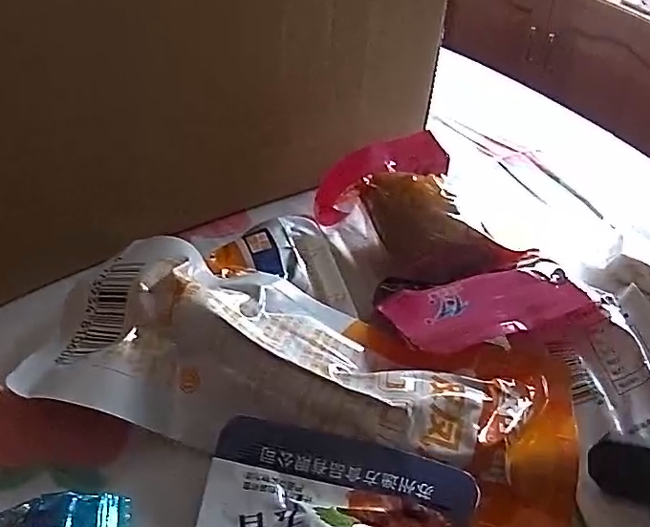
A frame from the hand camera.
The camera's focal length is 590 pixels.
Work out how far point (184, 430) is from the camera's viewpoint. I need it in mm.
About 143 mm.
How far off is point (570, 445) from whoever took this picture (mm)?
About 143 mm.
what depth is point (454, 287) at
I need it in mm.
About 174 mm.
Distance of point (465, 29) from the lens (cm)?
About 128.4 cm.
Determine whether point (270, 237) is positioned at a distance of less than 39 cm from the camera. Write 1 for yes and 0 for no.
1
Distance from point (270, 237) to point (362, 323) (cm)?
About 4.7 cm.
